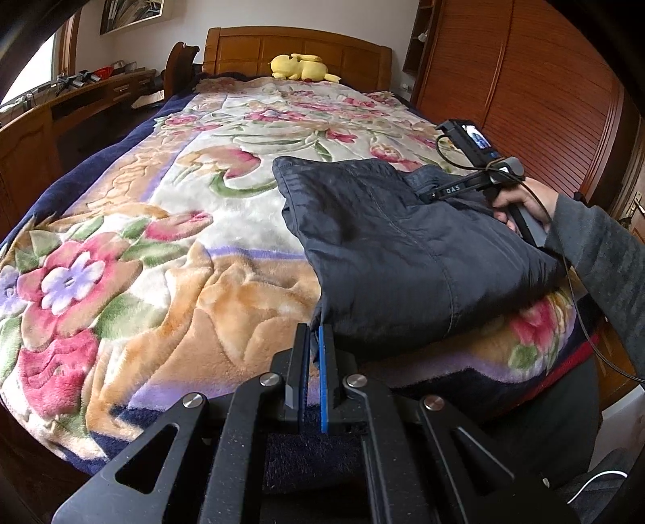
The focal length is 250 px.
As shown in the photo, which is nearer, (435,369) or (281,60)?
(435,369)

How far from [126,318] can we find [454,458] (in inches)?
8.06

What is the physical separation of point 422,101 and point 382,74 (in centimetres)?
44.5

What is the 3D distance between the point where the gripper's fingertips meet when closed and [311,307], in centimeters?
4.6

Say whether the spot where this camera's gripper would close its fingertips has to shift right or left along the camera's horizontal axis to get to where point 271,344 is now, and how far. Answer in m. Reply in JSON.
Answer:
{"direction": "left", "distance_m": 0.027}

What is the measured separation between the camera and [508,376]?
16.1cm

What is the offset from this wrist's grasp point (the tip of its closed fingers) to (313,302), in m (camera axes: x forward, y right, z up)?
(0.055, -0.002, 0.011)

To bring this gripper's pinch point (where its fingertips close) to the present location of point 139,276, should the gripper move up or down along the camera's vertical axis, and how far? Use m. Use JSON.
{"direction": "up", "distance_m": 0.029}

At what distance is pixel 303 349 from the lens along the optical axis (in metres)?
0.099

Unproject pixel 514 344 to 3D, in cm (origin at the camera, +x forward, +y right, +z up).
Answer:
(18.2, 19.8, -7.5)

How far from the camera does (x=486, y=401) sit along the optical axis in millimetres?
143

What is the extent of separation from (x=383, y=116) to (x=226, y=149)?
33.52 inches

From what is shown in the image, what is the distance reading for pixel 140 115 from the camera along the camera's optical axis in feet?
2.842

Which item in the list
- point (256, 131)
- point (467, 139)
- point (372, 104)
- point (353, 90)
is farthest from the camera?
point (353, 90)

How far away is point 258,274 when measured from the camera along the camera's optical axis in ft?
0.667

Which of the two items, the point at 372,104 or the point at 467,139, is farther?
the point at 372,104

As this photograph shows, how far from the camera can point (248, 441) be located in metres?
0.049

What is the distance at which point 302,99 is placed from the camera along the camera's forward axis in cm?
99.0

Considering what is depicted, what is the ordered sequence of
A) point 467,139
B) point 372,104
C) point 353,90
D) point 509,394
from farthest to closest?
point 353,90 > point 372,104 > point 467,139 > point 509,394

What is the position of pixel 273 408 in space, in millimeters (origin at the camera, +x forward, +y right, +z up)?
(68, -13, -43)

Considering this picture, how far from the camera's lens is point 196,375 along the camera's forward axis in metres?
0.121

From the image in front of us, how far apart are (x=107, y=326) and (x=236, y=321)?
0.357ft

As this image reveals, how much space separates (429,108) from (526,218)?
5.096 ft

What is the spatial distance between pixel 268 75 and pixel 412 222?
1765 millimetres

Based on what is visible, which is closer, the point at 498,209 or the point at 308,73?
the point at 498,209

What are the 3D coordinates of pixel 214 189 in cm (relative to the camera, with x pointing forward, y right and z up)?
(31.5, -14.3, 11.3)

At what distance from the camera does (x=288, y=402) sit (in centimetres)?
7.0
